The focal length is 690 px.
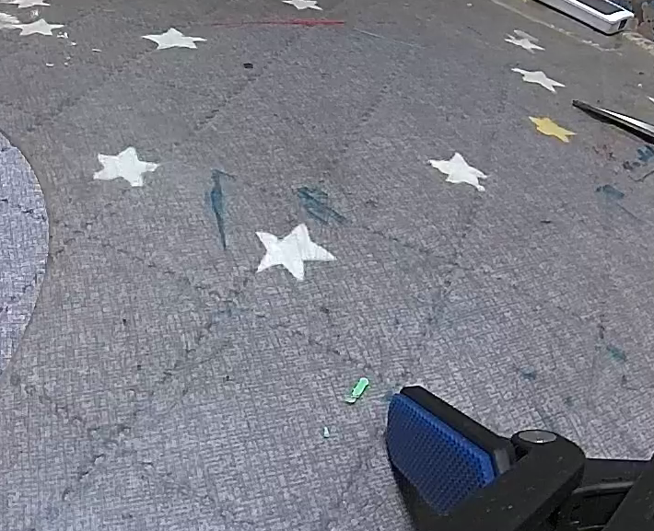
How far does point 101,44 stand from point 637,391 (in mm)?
273

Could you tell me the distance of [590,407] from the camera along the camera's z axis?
181 mm

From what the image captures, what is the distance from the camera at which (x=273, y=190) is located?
0.23m

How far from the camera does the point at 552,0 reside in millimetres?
472

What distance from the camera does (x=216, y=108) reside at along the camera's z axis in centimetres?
27.2

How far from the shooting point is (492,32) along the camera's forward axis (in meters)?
0.40

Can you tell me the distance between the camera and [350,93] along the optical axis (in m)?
0.30

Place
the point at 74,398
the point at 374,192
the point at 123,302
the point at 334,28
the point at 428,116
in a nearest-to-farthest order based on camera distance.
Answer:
the point at 74,398 < the point at 123,302 < the point at 374,192 < the point at 428,116 < the point at 334,28

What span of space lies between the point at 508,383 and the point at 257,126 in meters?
0.14

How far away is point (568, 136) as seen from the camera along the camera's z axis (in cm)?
30.5

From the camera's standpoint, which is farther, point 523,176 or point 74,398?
point 523,176

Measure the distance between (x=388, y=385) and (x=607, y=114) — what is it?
0.744ft

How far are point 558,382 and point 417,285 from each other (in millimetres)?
52

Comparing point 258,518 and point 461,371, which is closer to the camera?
point 258,518

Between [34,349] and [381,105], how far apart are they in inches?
7.42

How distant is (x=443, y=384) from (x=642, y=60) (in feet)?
1.15

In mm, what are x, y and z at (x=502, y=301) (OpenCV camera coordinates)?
(55, 11, 209)

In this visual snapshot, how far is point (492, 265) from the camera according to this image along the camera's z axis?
0.728 ft

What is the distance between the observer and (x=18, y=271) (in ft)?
0.60

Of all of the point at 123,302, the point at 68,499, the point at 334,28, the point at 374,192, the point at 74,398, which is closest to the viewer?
the point at 68,499

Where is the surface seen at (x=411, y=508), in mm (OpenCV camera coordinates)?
(21, 54, 149)

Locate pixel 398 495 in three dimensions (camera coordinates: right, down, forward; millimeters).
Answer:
(18, 52, 151)
